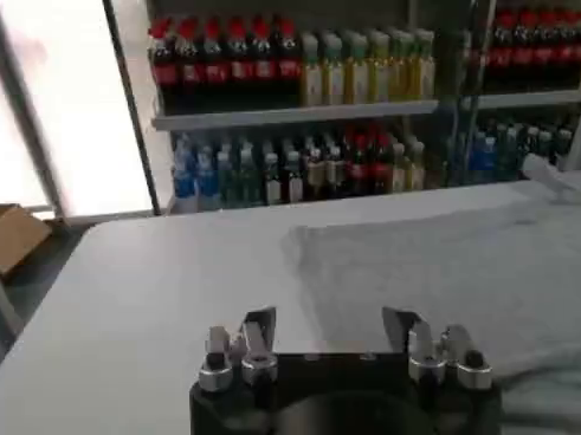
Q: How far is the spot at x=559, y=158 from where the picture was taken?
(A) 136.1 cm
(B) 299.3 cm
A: A
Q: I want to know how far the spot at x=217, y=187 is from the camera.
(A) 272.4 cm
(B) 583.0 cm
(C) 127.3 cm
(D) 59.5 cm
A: C
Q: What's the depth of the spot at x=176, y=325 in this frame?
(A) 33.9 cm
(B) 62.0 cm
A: A
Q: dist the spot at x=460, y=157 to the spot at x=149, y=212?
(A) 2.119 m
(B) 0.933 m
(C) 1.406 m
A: C
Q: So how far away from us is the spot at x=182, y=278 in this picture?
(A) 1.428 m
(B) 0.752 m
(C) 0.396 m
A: C
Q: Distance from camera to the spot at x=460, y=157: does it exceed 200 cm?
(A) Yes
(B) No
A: B
